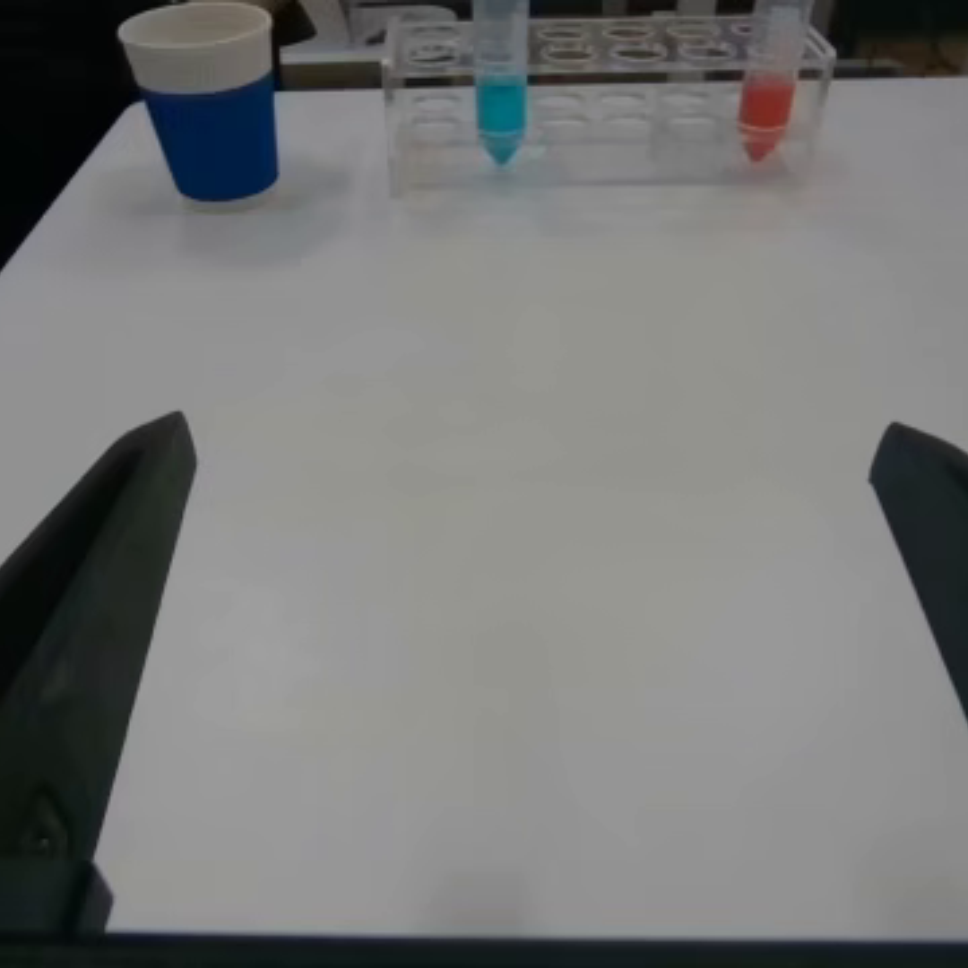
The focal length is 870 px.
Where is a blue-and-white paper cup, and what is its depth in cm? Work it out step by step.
Location: (194, 76)
Edge pixels: (149, 108), (273, 102)
Apparent size = √((273 - 149)² + (108 - 102)²) = 124 px
Actual size ≈ 6.3 cm
Distance from the camera = focal length · actual size / apparent size = 870 · 6.3 / 124 = 44.2 cm
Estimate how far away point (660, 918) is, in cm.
21.1
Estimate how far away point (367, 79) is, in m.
2.017
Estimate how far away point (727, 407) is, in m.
0.352
